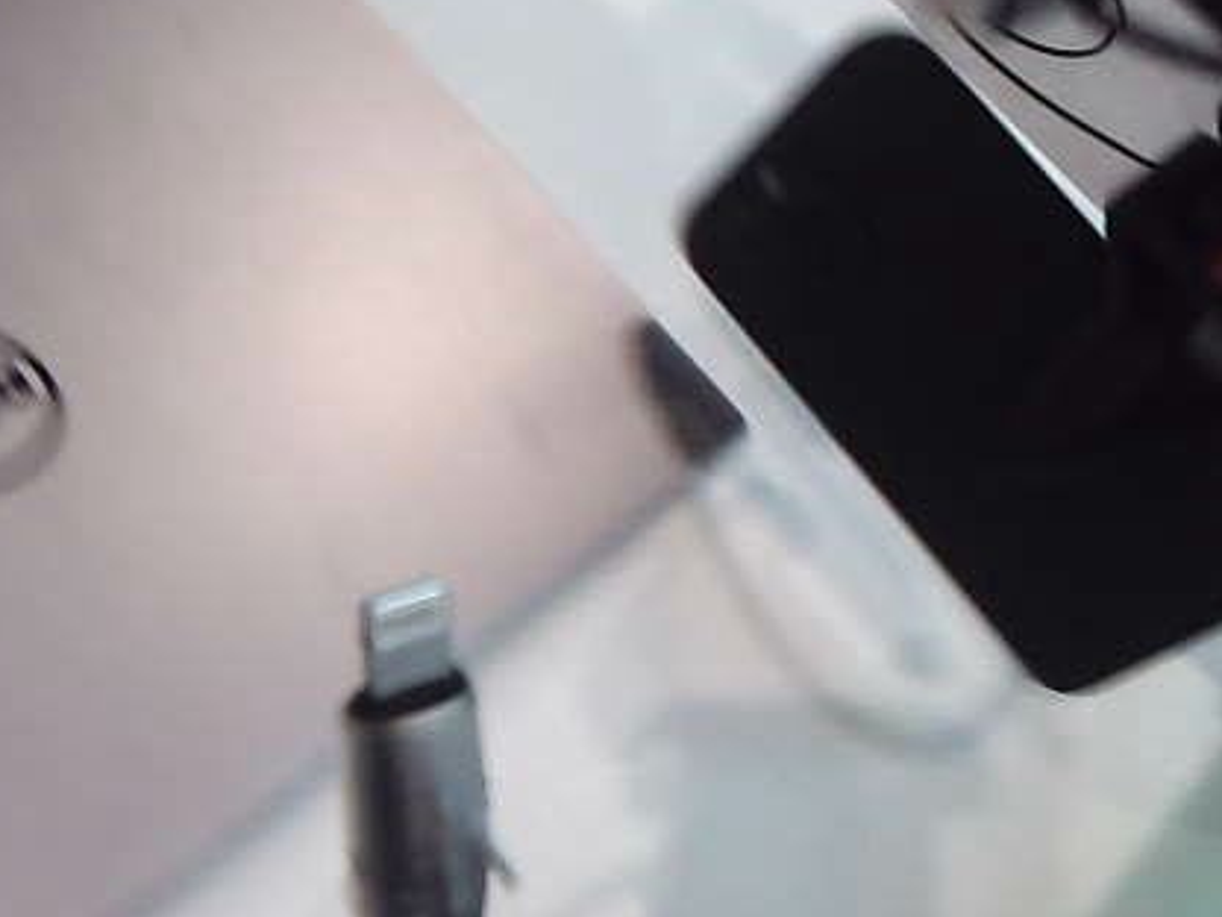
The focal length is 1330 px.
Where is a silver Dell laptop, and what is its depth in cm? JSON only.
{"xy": [80, 315], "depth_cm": 31.6}
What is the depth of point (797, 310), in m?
0.337
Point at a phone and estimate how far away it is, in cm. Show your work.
Location: (912, 271)
Opposite edges: (780, 122), (1212, 626)
Span in pixels = √((1212 - 780)² + (626 - 122)²) = 664 px
Real span ≈ 15.7 cm
Distance from the camera = focal length · real span / span in pixels = 1330 · 15.7 / 664 = 31.4 cm
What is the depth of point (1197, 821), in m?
0.378
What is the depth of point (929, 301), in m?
0.319
